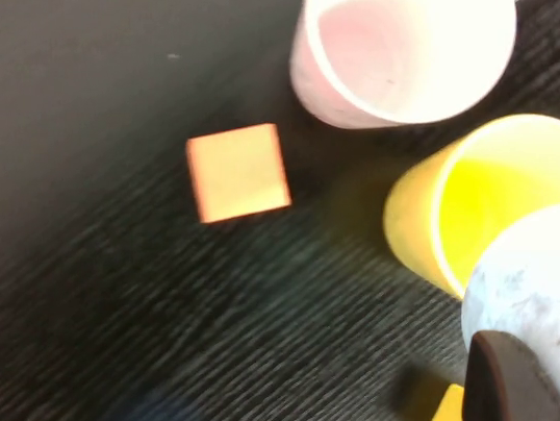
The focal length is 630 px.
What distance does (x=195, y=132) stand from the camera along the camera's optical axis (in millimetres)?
316

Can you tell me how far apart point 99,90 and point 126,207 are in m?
0.060

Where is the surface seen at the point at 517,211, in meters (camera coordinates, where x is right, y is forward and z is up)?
(0.117, 0.313, 0.000)

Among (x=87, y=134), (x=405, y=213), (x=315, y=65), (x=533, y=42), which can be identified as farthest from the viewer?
(x=533, y=42)

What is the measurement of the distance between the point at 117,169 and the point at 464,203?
0.583 ft

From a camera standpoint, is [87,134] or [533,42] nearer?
[87,134]

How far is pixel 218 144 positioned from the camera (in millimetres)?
282

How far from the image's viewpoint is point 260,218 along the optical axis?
0.319 meters

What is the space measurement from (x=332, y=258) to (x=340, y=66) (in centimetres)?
9.9

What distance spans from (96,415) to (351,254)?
145 millimetres

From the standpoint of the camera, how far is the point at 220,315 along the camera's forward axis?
310 mm

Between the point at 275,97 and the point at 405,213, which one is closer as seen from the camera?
the point at 405,213

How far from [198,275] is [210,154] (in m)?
0.065

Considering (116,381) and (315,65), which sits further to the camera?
(116,381)

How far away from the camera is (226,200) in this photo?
27.9cm

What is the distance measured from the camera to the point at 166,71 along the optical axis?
12.59 inches

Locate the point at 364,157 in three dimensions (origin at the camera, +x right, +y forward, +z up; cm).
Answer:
(4.5, 33.2, 2.8)

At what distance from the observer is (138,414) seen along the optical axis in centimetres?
29.9

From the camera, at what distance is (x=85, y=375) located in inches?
11.68

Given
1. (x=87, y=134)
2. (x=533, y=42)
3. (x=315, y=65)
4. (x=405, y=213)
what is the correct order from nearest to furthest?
(x=315, y=65) < (x=405, y=213) < (x=87, y=134) < (x=533, y=42)

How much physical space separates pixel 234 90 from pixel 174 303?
0.366 feet

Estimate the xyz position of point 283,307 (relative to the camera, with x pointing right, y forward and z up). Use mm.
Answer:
(2, 317, -49)

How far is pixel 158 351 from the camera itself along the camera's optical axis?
30.4cm
